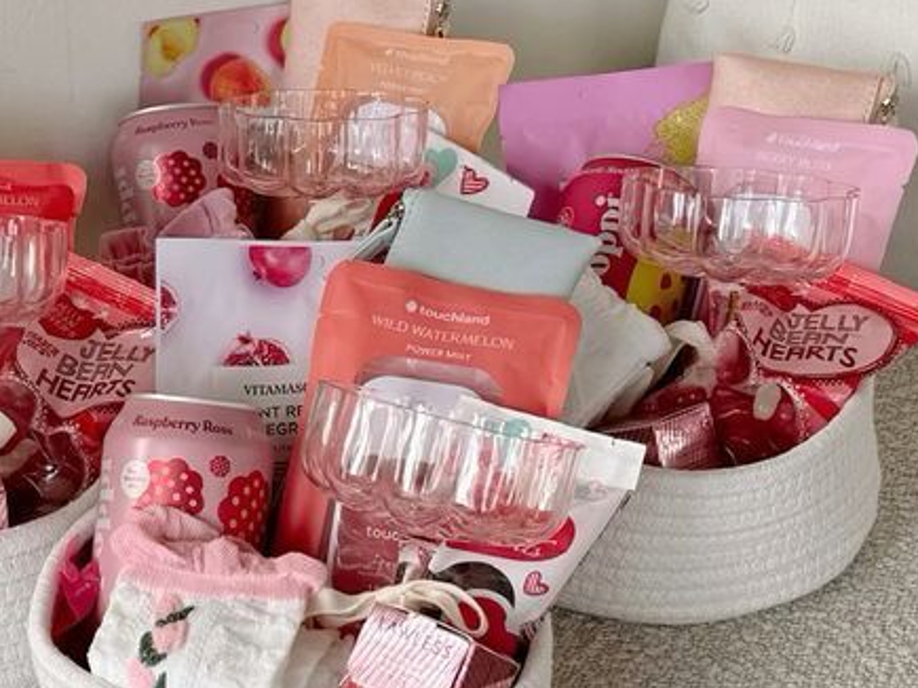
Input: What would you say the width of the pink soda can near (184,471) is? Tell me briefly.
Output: About 0.07 m, judging by the image.
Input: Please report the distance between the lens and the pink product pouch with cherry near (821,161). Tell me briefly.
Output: 1.70 m, roughly.
